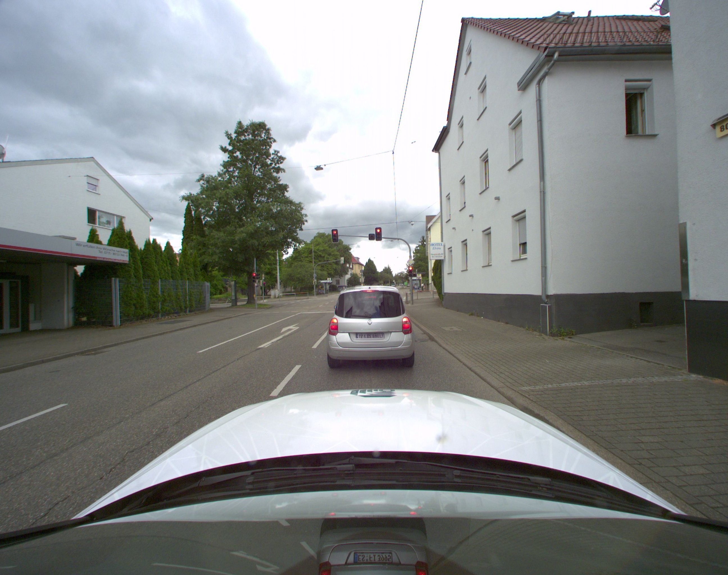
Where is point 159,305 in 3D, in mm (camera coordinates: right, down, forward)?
(-11289, 1025, 14708)

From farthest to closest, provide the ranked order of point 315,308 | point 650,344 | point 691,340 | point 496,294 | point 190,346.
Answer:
point 315,308 → point 496,294 → point 190,346 → point 650,344 → point 691,340

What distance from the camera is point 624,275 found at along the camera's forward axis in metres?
7.01

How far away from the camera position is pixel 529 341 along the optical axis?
649 cm

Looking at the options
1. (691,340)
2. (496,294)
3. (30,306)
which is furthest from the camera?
(30,306)

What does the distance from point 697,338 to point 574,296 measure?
10.5 ft

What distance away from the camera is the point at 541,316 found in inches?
288

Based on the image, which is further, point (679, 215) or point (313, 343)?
point (313, 343)

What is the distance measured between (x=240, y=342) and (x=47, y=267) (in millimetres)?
11289

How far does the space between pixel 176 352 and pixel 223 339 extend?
1.63m

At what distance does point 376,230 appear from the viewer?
21.4m

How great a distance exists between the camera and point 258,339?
8524mm

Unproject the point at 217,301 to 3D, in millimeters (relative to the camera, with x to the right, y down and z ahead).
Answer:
(-23443, 2368, 42109)

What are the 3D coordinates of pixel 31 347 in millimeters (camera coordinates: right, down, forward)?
(-9842, 1760, 7929)

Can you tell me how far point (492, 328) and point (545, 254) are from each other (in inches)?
104

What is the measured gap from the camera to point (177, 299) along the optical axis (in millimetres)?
16106

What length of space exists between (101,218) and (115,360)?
26148 mm

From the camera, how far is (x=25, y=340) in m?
8.94

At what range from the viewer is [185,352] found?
698 cm

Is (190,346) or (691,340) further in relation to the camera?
(190,346)

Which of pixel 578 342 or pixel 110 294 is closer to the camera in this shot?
pixel 578 342

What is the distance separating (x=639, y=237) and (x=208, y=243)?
2558 centimetres

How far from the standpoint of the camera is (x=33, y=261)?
11.1 m
